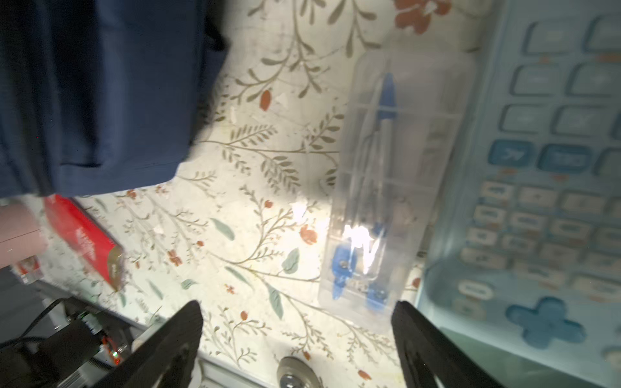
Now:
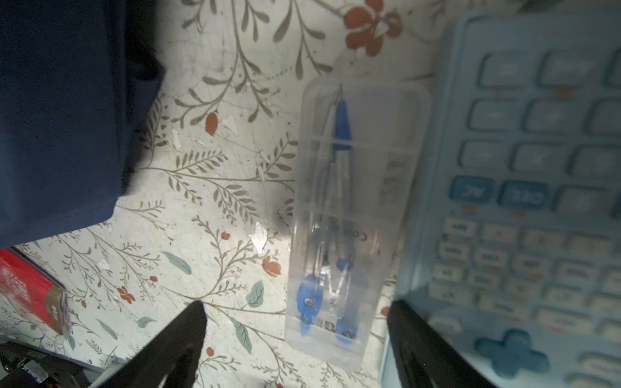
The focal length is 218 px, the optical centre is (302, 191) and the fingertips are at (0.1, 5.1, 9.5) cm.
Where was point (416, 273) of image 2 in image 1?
[450, 238]
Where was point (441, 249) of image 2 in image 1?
[476, 213]
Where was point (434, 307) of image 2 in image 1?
[466, 272]
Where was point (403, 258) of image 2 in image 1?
[437, 225]
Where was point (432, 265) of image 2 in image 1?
[466, 229]
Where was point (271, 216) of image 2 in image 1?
[312, 186]
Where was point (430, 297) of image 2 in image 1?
[462, 261]
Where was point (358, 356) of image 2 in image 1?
[386, 323]
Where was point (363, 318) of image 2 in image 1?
[393, 287]
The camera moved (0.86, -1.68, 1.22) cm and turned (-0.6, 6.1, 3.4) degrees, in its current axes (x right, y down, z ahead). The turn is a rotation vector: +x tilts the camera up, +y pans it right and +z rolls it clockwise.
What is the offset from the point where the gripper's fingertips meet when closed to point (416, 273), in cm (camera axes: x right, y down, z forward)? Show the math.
Match in image 1: (450, 238)
Lens distortion: small
Corrected for the turn = (450, 238) rotated by (0.6, -6.1, -3.4) degrees = (420, 225)
Disparity in y = 225 - 273 = -48 px
Pixels from centre = 225 - 191 = 34 px
Depth = (focal length * move down - pixels from centre * move ahead) / disparity = (218 * (-1.68) - 34 * 1.22) / (-48) = (-366.24 - 41.48) / (-48) = -407.72 / (-48) = 8.5 cm
Right of the camera ~ 4.5 cm
Down from the camera ~ 3.0 cm
Offset = (right, down, depth) - fingertips = (4.5, 3.0, 8.5) - (0.1, 5.1, 9.5) = (4.4, -2.1, -1.0) cm
Would closing now pinch that exact spot? no
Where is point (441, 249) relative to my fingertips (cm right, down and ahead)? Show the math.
Match in image 1: (476, 213)
Lens distortion: small
Corrected for the turn = (476, 213) rotated by (0.6, -6.1, -3.4) degrees = (442, 200)
Disparity in y = 200 - 249 = -49 px
Pixels from centre = 200 - 191 = 9 px
Depth = (focal length * move down - pixels from centre * move ahead) / disparity = (218 * (-1.68) - 9 * 1.22) / (-49) = (-366.24 - 10.98) / (-49) = -377.22 / (-49) = 7.7 cm
Right of the camera = (x - centre x) * depth / focal length = (441 - 302) * 7.7 / 218 = 4.9 cm
Down from the camera = (y - centre y) * depth / focal length = (249 - 191) * 7.7 / 218 = 2.0 cm
Offset = (right, down, depth) - fingertips = (4.9, 2.0, 7.7) - (0.1, 5.1, 9.5) = (4.8, -3.1, -1.8) cm
Would closing now pinch that exact spot? no
